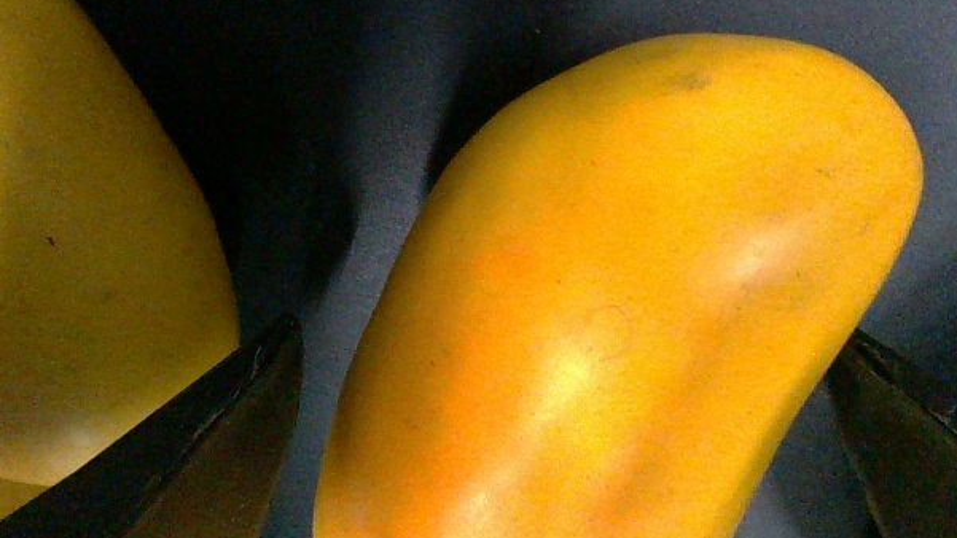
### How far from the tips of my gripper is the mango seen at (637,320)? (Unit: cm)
3.4 cm.

